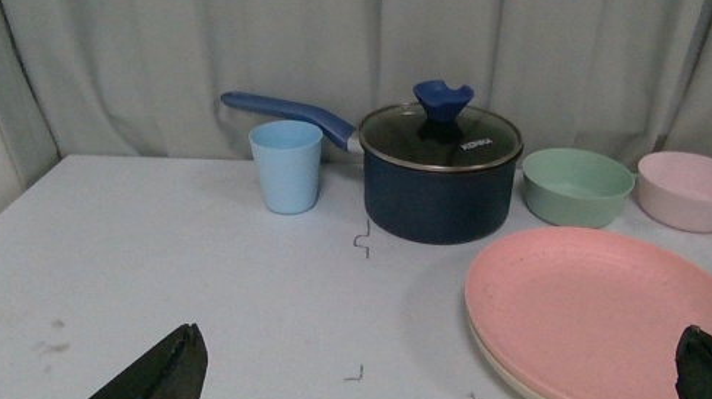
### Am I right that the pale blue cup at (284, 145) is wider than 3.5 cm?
Yes.

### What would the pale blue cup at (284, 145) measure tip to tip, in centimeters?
10.2 cm.

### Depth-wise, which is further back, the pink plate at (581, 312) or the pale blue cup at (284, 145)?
The pale blue cup.

